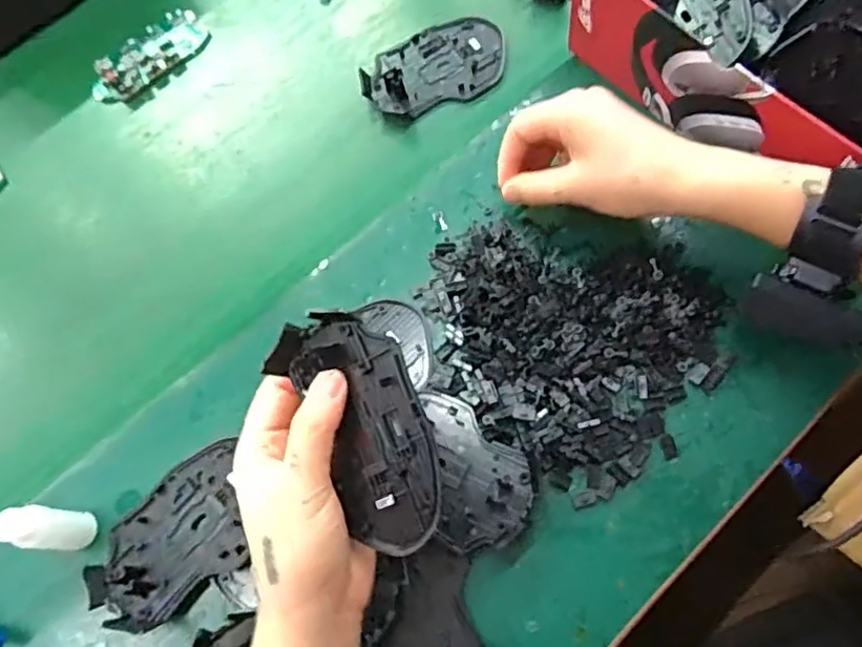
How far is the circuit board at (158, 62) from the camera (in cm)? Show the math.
Endpoints: (92, 96), (200, 23)
Actual span ~ 10.4 cm
Apparent span = sqrt((200 - 92)**2 + (96 - 23)**2) = 130 px
Focal length ~ 650 px
Distance from the camera = focal length * actual span / apparent span = 650 * 10.4 / 130 = 52.0 cm
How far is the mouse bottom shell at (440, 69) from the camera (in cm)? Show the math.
Endpoints: (362, 94), (505, 44)
Actual span ~ 11.8 cm
Apparent span = sqrt((505 - 362)**2 + (94 - 44)**2) = 151 px
Distance from the camera = focal length * actual span / apparent span = 650 * 11.8 / 151 = 50.8 cm
